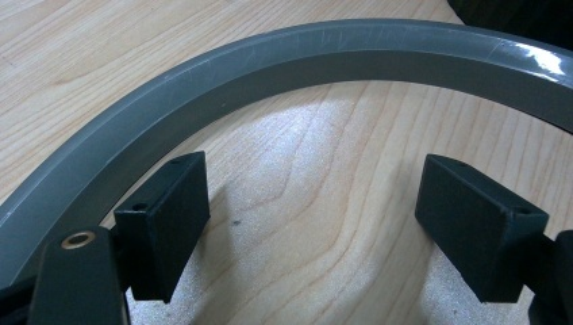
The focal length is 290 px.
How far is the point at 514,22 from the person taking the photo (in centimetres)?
12.6

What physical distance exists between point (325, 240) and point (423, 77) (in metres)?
0.084

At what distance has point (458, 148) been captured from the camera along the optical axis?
0.116 meters

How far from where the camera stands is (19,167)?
11.0cm

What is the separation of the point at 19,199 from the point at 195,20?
0.110 meters

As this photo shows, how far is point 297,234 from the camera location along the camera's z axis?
10.0cm

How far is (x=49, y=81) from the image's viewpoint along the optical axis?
0.425 ft

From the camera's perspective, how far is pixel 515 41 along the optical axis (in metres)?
0.114

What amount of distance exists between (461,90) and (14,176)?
183 millimetres

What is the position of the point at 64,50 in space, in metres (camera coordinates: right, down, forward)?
(-0.105, -0.053, 0.138)

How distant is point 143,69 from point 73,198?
0.233ft

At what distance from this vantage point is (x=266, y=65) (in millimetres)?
111

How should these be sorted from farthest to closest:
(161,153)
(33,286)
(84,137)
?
(161,153), (84,137), (33,286)

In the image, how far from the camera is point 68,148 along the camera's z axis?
0.088 meters

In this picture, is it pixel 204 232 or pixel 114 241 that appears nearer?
pixel 114 241

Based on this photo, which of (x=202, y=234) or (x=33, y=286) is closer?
(x=33, y=286)

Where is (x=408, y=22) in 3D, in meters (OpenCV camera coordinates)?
(0.049, -0.056, 0.117)
